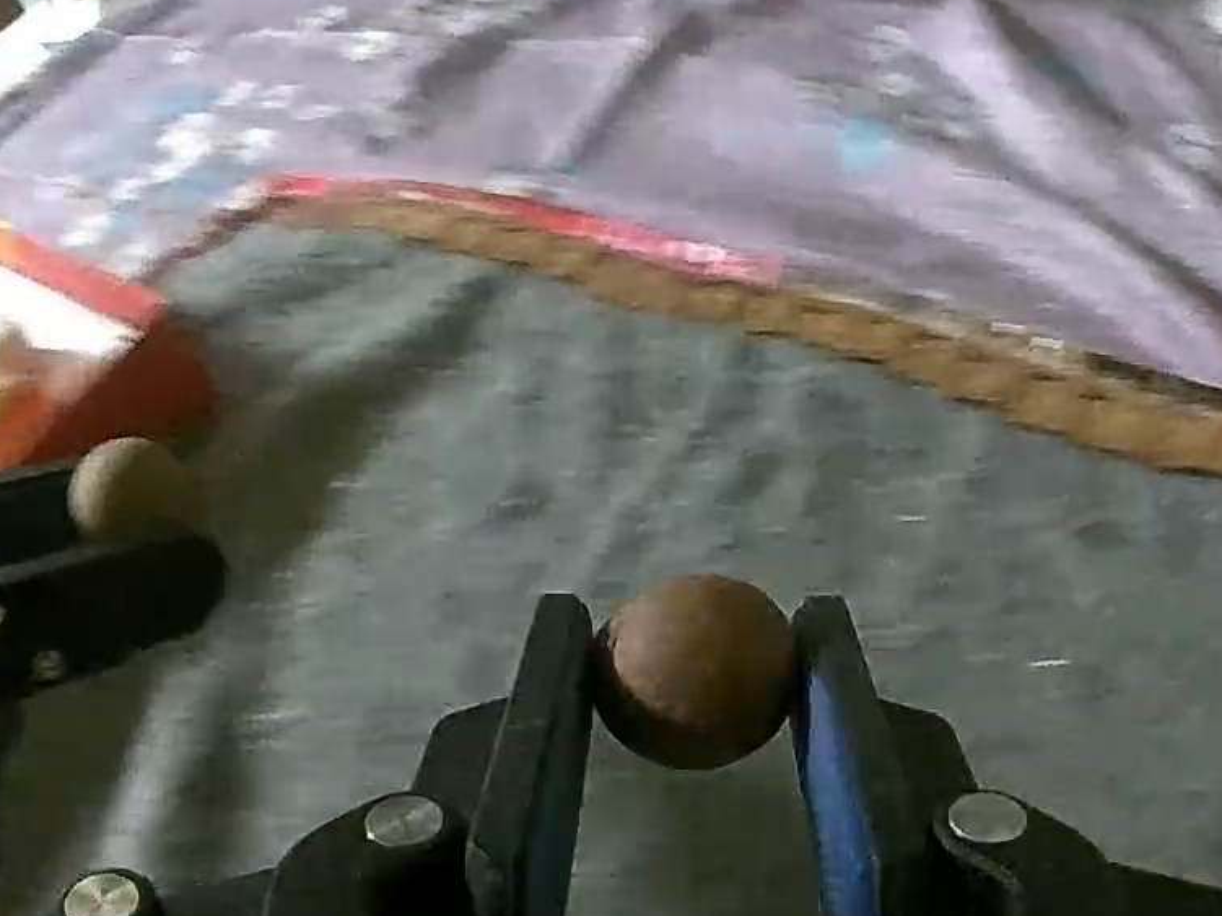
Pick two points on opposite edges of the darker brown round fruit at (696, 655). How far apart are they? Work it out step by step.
Real size ≈ 2.3 cm
Edge pixels: (687, 771), (704, 574)
Size in pixels = sqrt((704 - 687)^2 + (771 - 574)^2) = 198 px
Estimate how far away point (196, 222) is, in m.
0.322
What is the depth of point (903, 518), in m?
0.192
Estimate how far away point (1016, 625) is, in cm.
17.3
